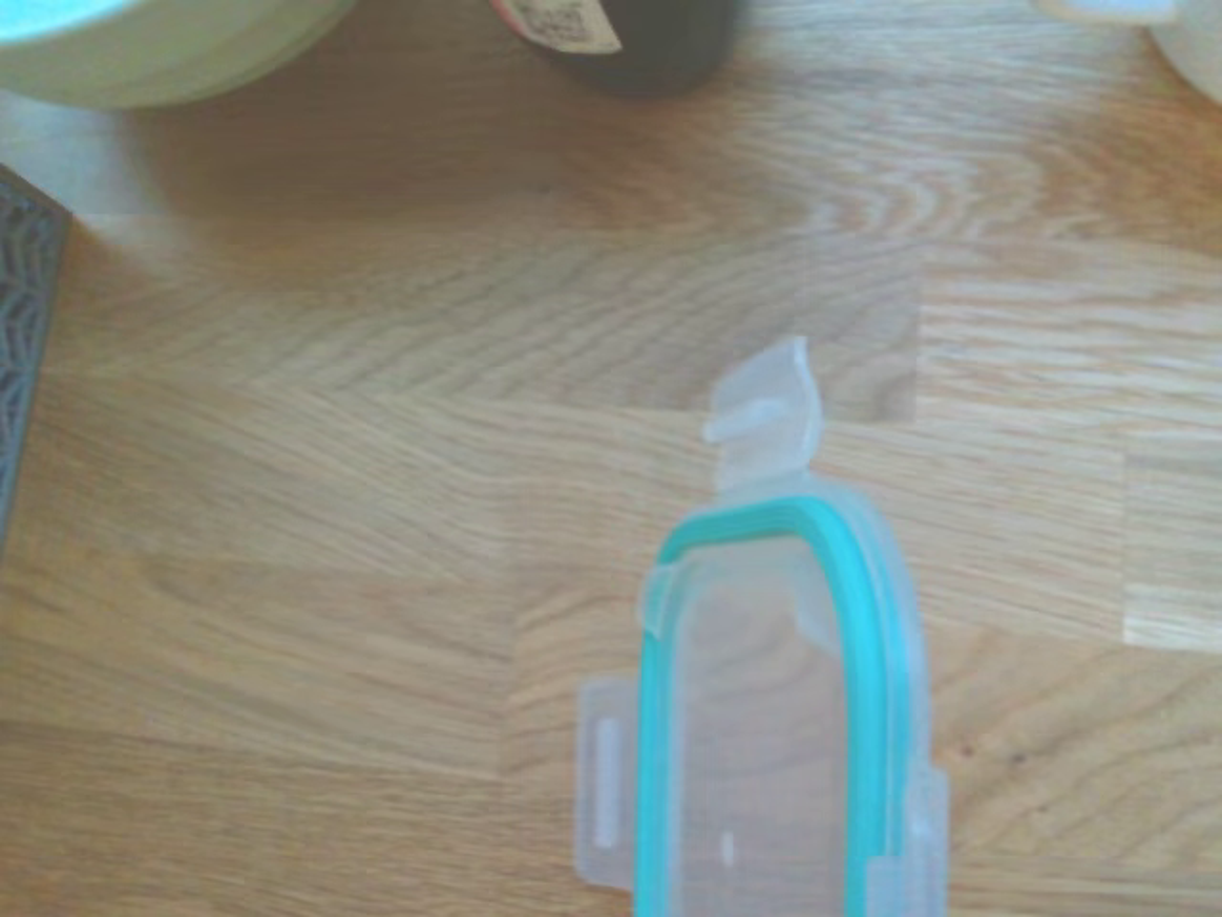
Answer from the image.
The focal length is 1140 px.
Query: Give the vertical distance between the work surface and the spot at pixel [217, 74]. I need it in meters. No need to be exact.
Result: 0.05 meters.
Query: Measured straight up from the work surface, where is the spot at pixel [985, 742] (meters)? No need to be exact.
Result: 0.00 meters.
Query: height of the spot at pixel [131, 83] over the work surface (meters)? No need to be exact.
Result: 0.06 meters.
